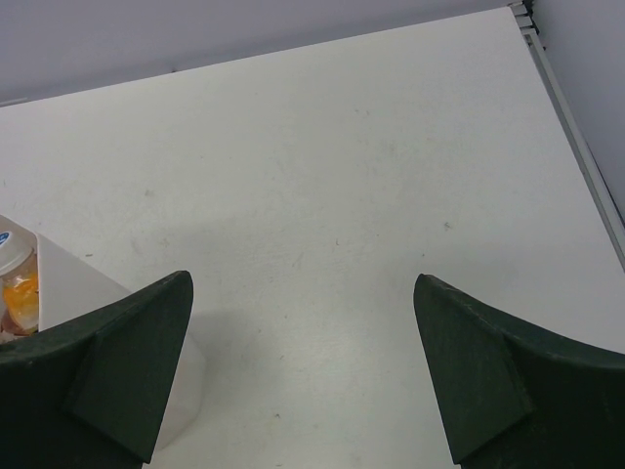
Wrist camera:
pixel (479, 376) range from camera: 9.4 centimeters
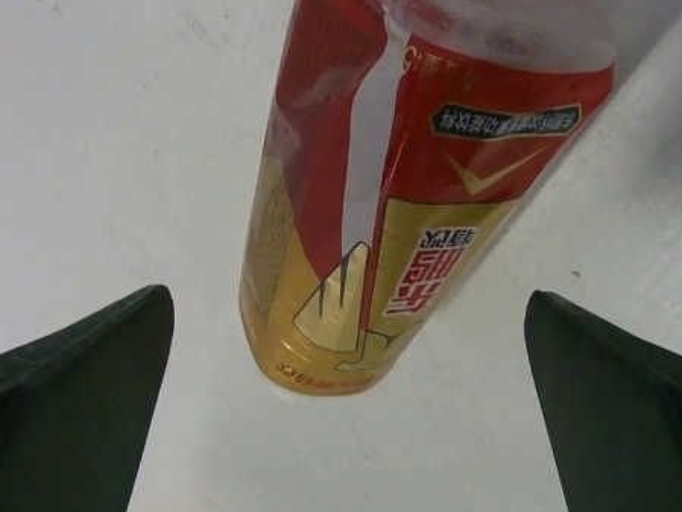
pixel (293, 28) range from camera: 14.0 centimeters
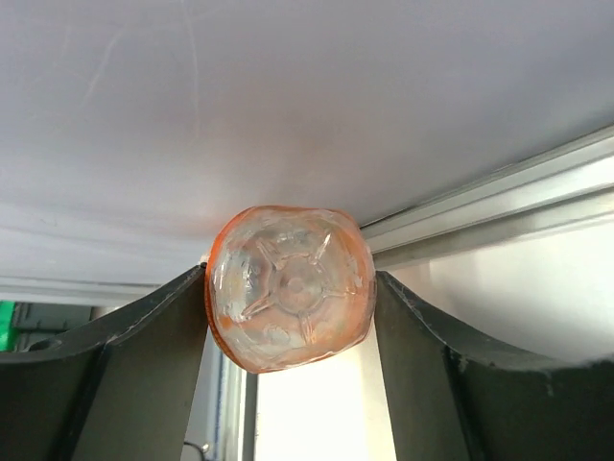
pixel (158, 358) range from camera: 9.7 centimeters
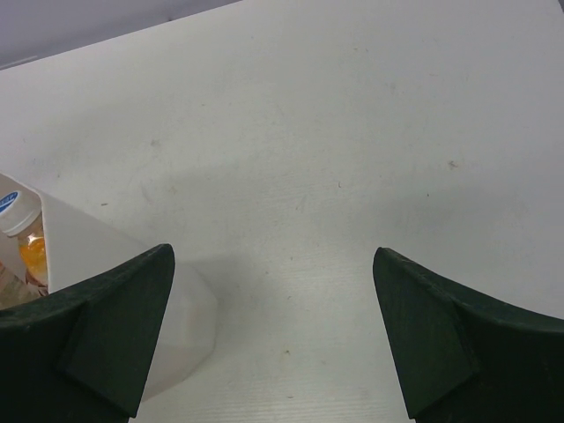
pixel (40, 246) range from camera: 25.8 centimeters
